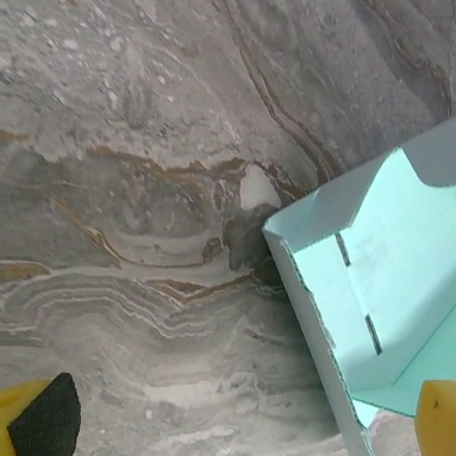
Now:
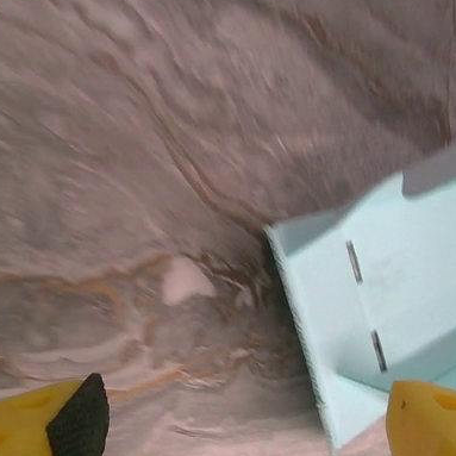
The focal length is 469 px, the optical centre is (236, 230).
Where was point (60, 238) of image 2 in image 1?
[152, 122]
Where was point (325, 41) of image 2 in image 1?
out of view
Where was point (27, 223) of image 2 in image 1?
[124, 100]
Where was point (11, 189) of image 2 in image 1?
[109, 62]
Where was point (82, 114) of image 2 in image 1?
[172, 5]
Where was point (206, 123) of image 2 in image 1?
[273, 42]
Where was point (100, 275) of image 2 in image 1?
[187, 167]
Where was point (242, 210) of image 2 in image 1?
[301, 131]
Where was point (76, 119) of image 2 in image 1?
[167, 8]
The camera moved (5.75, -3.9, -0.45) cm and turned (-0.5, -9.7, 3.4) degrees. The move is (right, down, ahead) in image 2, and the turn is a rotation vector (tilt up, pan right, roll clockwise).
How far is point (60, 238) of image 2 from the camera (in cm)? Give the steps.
In image 1: (152, 122)
Lens distortion: small
Corrected for the turn = (152, 122) rotated by (0.5, 9.7, -3.4) degrees = (226, 122)
Parallax in x = 226 - 60 = 166 px
Pixels from centre = 226 - 236 = -10 px
Depth = (focal length * move right - pixels from centre * move ahead) / parallax = (469 * 5.75 - (-10) * (-0.45)) / 166 = (2696.75 - 4.5) / 166 = 2692.25 / 166 = 16.2 cm
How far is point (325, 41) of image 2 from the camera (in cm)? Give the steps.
In image 1: out of view, so can't triangulate
Estimated depth ≈ 24.7 cm
